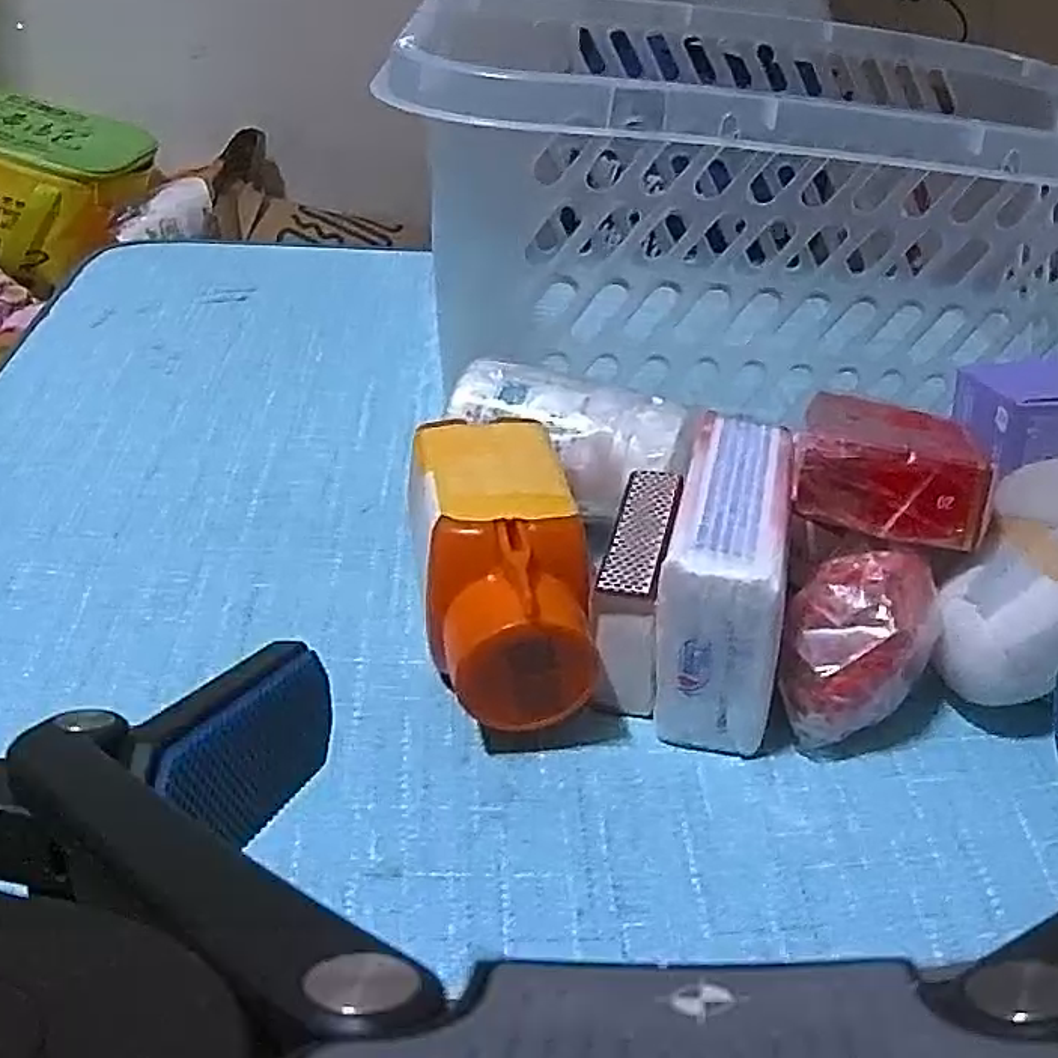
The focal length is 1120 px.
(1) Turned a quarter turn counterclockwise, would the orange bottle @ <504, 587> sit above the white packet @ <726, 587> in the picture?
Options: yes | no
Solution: no
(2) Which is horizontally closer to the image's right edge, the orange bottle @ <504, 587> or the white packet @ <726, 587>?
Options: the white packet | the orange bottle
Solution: the white packet
